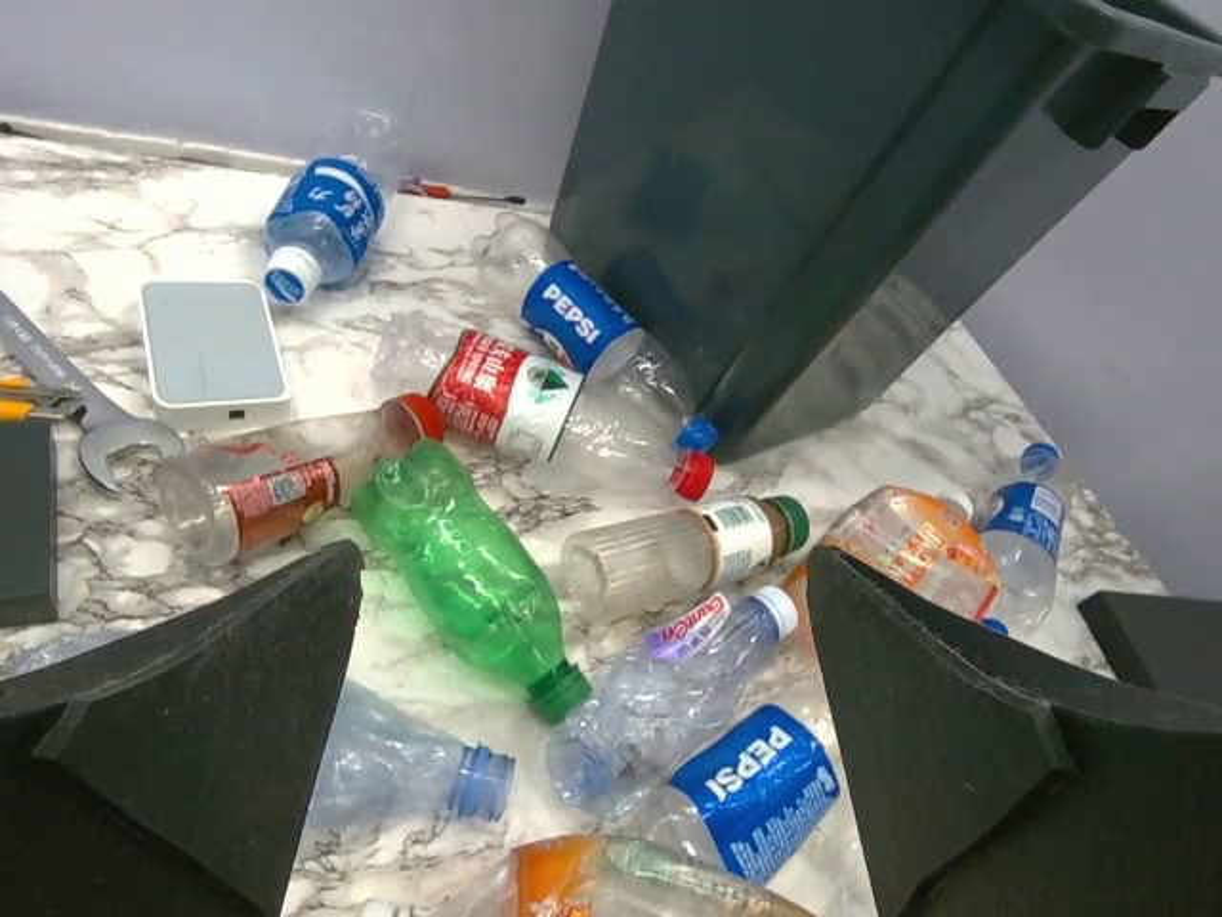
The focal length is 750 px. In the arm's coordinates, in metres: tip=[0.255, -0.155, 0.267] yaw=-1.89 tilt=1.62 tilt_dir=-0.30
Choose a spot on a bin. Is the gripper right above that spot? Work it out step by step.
Bin: pixel (799, 186)
Spot straight below the gripper: (391, 881)
Offset right in the image ~ 0.129 m
Offset up in the image ~ 0.310 m
Image right, in the arm's axes = (cos(yaw), sin(yaw)) = (cos(-1.89), sin(-1.89)) = (-0.314, -0.949)
Image up, in the arm's axes = (-sin(yaw), cos(yaw)) = (0.949, -0.314)
Move = offset right * image right + offset up * image up = 0.129 * (-0.314, -0.949) + 0.310 * (0.949, -0.314) = (0.254, -0.220) m
Goal = tip + move = (0.255, -0.155) + (0.254, -0.220) = (0.509, -0.375) m
Distance to move = sqrt(0.254**2 + (-0.220)**2) = 0.336 m
Lined up (within 0.02 m)? 0.336 >= 0.02, so no
